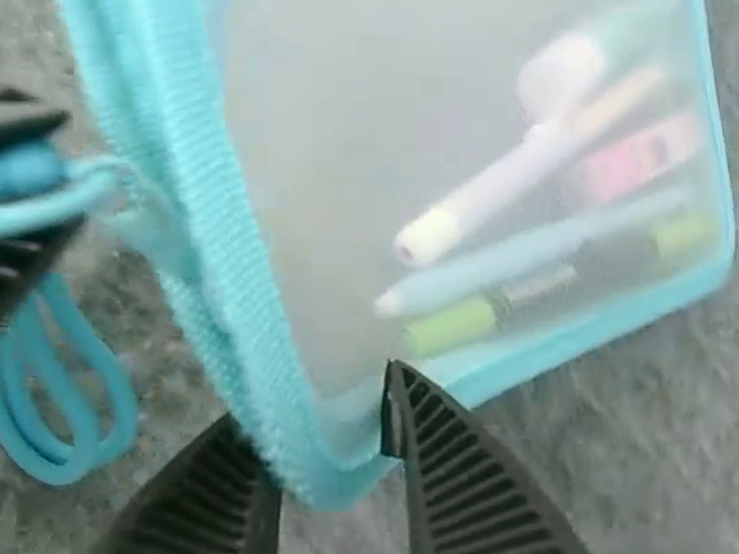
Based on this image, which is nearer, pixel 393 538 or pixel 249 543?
pixel 249 543

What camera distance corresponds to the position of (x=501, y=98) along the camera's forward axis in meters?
0.186

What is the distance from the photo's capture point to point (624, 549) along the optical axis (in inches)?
7.80

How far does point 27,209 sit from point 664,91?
207 millimetres

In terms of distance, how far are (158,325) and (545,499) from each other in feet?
0.431

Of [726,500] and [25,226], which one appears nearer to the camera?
[25,226]

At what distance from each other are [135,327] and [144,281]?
0.014m

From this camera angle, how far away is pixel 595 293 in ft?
0.652

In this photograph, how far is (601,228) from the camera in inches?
7.88

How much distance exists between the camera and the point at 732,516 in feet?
0.677

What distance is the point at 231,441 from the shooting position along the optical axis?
10.3 cm

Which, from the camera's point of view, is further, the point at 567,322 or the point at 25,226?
the point at 567,322

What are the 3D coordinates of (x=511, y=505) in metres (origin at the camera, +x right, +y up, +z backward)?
(0.020, -0.033, -0.087)

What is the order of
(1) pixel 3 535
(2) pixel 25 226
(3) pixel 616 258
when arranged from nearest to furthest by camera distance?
1. (2) pixel 25 226
2. (1) pixel 3 535
3. (3) pixel 616 258

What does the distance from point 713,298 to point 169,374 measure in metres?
0.187

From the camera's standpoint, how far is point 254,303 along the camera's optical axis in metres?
0.099

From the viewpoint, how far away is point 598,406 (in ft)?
0.668

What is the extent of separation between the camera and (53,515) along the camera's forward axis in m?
0.172

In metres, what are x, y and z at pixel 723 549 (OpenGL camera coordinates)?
(0.122, -0.094, -0.204)

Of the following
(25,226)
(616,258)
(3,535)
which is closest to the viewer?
(25,226)

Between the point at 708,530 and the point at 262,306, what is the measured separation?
18.8 cm

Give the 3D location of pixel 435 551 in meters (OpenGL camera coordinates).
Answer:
(0.009, -0.037, -0.081)

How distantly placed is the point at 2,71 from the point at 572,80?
17.5 cm
